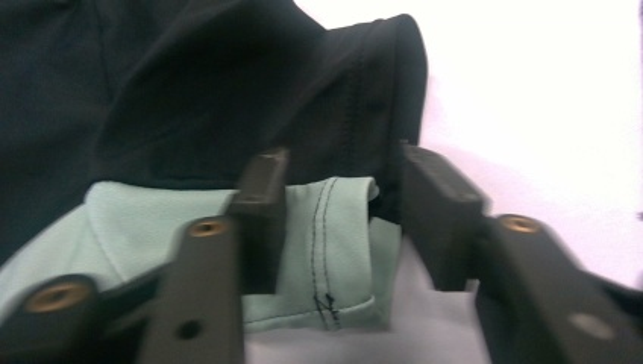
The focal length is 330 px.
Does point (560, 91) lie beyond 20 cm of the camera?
No
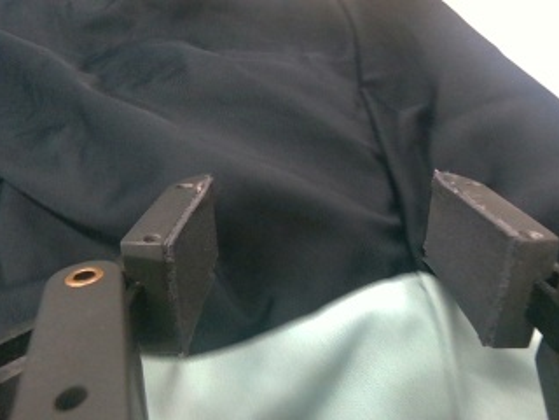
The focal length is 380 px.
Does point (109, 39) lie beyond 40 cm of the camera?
No
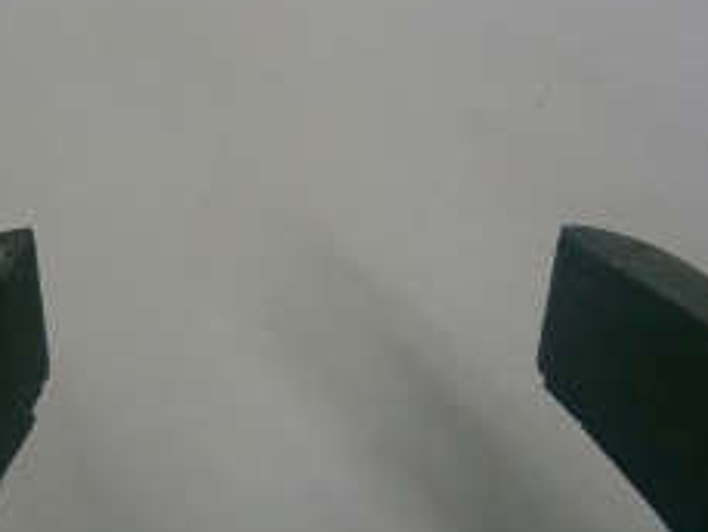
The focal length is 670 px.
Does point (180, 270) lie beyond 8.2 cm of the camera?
Yes
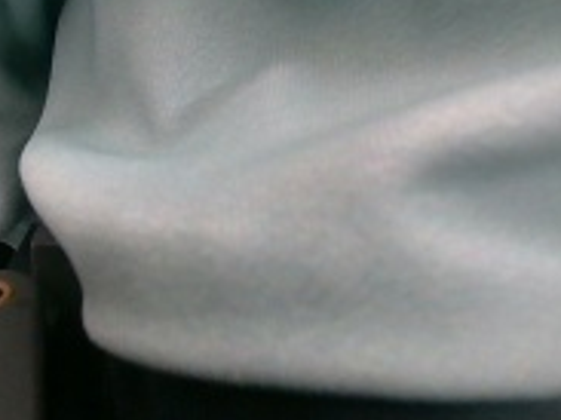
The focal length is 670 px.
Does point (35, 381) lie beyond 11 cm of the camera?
No
